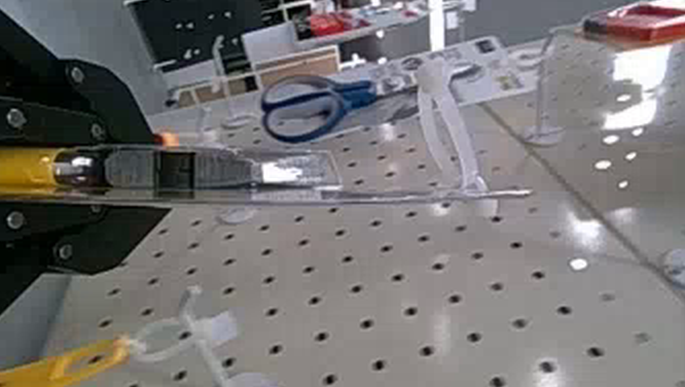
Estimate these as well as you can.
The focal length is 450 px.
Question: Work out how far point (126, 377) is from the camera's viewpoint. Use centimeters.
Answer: 27.7 cm.

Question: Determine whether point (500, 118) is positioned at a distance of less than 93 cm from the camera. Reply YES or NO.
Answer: YES.

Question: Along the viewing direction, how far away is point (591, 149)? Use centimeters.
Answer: 38.2 cm.

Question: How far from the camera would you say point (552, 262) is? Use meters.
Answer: 0.293 m.

